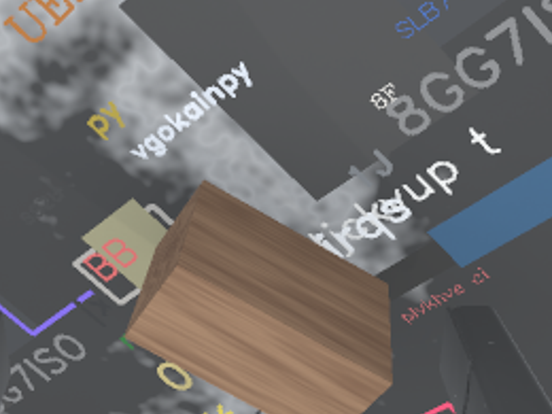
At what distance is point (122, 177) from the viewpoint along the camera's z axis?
179 mm

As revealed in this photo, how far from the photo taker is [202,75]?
16.2cm

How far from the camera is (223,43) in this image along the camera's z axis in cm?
15.8

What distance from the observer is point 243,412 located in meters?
0.219

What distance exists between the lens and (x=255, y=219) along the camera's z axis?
0.583ft

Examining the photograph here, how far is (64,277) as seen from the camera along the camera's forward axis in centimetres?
19.8

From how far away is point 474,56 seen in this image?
155mm
